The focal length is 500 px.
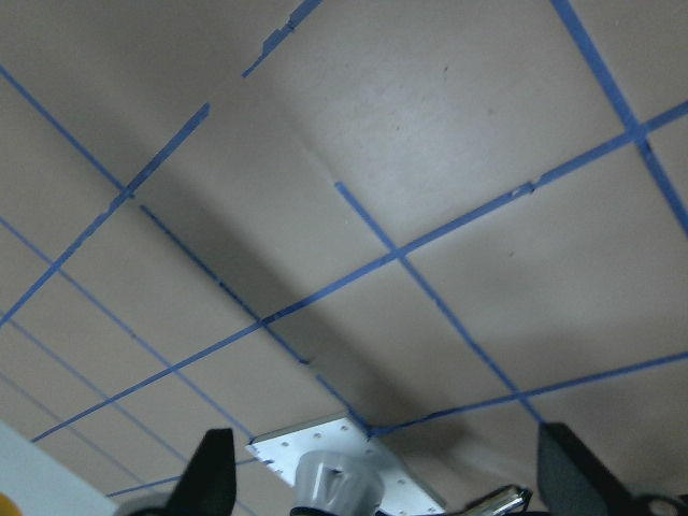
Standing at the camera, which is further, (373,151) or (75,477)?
(75,477)

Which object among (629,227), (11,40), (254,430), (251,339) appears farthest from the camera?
(254,430)

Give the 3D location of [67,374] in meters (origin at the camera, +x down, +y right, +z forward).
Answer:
(0.229, -0.539, 0.945)

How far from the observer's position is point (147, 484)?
116.0cm

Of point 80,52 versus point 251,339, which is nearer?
point 80,52

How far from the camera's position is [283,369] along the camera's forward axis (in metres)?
0.73

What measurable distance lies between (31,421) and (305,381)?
81.4cm

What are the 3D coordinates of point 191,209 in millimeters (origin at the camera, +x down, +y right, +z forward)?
(-54, -188, 590)

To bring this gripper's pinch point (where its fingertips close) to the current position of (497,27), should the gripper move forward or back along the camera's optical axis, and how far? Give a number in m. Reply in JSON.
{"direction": "forward", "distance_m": 0.223}

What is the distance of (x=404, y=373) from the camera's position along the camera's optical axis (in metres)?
0.65

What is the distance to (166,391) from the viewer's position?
87.4 centimetres

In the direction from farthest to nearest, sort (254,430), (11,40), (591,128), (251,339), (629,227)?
(254,430), (251,339), (11,40), (629,227), (591,128)

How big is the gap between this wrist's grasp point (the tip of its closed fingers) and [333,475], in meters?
0.67

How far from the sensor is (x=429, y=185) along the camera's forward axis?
18.86 inches

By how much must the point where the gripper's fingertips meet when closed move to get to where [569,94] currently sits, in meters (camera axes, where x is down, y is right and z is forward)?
(-0.188, 0.164, 0.236)

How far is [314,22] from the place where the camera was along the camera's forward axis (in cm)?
42.0

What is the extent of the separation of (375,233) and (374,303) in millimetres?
102

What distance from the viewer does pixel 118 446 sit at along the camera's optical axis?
108.2cm

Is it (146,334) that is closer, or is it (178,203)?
(178,203)

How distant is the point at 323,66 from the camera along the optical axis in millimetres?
440

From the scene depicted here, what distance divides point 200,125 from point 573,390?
1.684 ft

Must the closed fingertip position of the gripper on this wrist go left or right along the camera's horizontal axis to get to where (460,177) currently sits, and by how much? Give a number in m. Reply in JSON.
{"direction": "right", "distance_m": 0.093}

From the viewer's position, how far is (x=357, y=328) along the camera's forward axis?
62.9 centimetres

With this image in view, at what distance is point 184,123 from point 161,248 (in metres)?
0.20

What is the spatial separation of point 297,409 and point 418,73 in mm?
553

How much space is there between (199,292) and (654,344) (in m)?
0.55

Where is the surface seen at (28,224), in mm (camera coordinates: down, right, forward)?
(-44, -456, 702)
